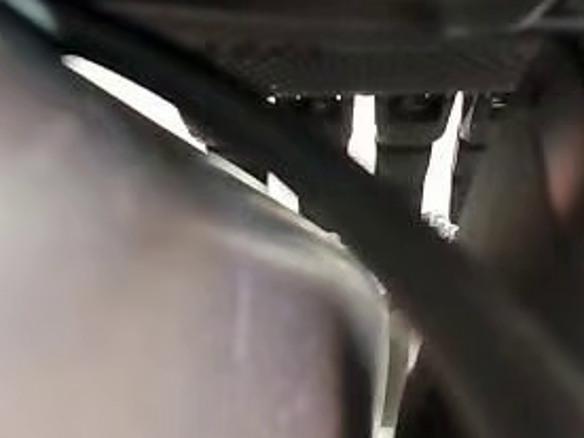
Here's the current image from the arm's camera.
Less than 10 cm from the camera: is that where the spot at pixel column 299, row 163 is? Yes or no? yes
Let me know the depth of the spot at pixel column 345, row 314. 8.2 cm
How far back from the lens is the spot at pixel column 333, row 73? 7.8 cm
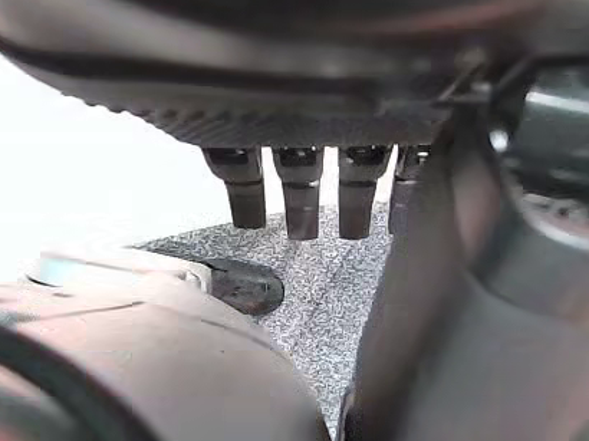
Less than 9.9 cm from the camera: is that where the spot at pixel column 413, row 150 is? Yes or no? no
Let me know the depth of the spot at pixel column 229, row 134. 8.6 cm
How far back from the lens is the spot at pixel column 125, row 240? 59.0 cm
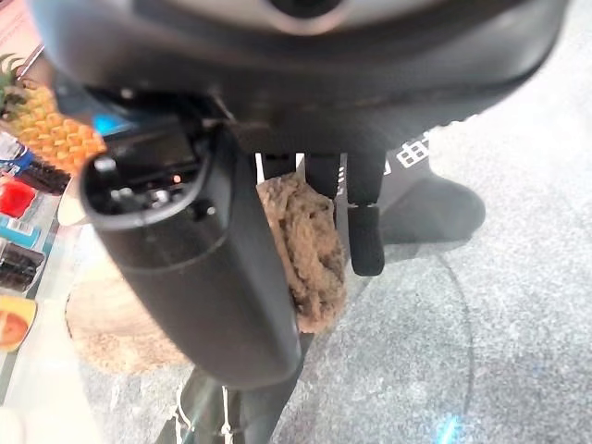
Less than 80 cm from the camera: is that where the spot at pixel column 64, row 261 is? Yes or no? yes
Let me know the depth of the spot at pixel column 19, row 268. 41.4 cm
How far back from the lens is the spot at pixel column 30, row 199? 51.7 cm
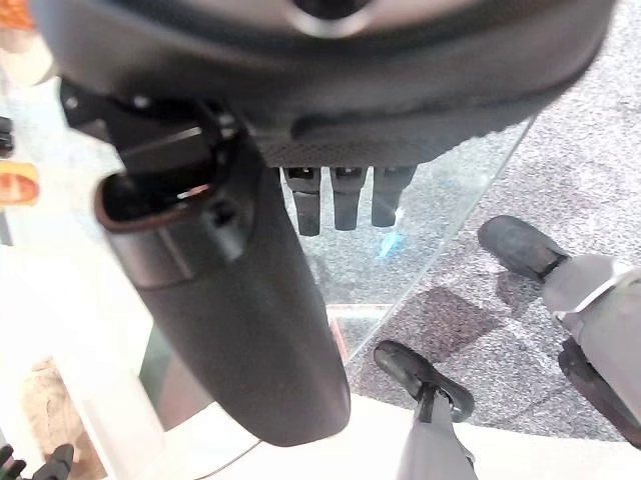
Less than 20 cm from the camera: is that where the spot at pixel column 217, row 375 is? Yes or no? yes
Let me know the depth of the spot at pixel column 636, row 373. 19.1 cm
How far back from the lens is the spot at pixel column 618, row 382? 20.2 cm
